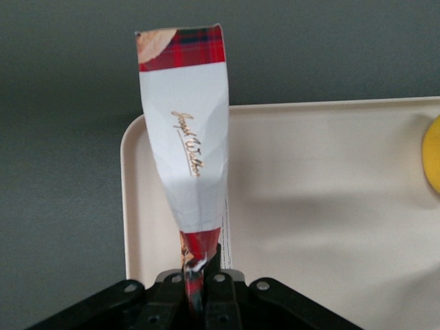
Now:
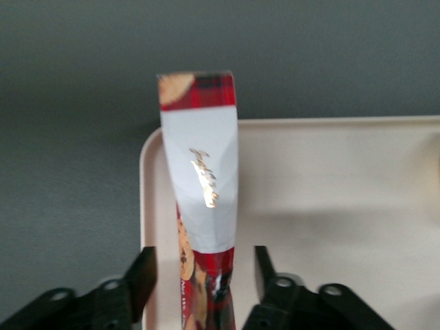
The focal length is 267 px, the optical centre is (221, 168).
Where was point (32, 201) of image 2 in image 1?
[17, 191]
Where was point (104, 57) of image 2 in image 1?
[81, 46]
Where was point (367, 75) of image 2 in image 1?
[349, 58]
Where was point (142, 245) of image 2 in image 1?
[125, 232]
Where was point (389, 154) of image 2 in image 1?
[370, 137]
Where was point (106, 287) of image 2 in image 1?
on the gripper
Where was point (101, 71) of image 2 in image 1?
[79, 60]
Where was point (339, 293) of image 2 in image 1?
on the gripper
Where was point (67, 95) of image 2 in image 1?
[46, 85]
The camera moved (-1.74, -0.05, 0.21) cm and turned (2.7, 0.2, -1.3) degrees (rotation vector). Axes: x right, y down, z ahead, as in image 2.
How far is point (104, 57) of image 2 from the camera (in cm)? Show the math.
Same point in image 1: (81, 46)
Lens distortion: small
Without the rotation = (81, 46) rotated by (-2.7, -0.2, 1.3) degrees = (85, 58)
Parallax in x = 85 − 104 = -19 px
Pixels from centre = 85 − 221 = -136 px
Depth = (focal length × move right − pixels from centre × move ahead) / parallax = (267 × (-1.74) − (-136) × 0.21) / (-19) = (-464.58 − (-28.56)) / (-19) = -436.02 / (-19) = 22.9 cm
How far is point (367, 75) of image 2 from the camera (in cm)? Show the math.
Same point in image 1: (349, 58)
Lens distortion: small
Without the rotation = (349, 58) rotated by (-2.7, -0.2, 1.3) degrees = (348, 75)
Parallax in x = 348 − 367 = -19 px
Pixels from centre = 348 − 221 = 127 px
Depth = (focal length × move right − pixels from centre × move ahead) / parallax = (267 × (-1.74) − 127 × 0.21) / (-19) = (-464.58 − 26.67) / (-19) = -491.25 / (-19) = 25.9 cm
